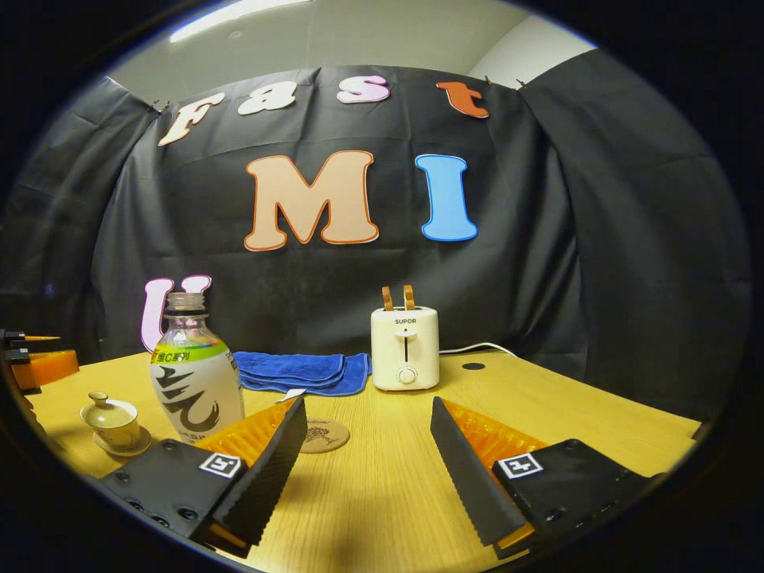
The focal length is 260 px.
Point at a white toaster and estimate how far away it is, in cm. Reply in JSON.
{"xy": [403, 329], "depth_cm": 45.8}
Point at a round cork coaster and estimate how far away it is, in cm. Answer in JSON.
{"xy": [325, 432], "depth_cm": 30.3}
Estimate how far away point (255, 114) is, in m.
0.63
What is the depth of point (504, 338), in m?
0.71
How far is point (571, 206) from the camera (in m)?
0.67
